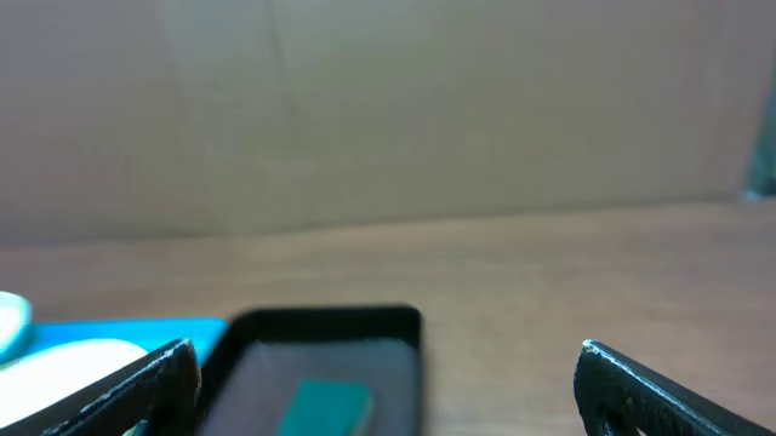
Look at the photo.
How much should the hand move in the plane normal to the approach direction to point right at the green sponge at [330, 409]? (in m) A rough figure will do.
Left: 0.04 m, then down: 0.17 m.
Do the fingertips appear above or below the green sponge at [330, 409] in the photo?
Above.
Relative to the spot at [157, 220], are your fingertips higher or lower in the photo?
Lower.
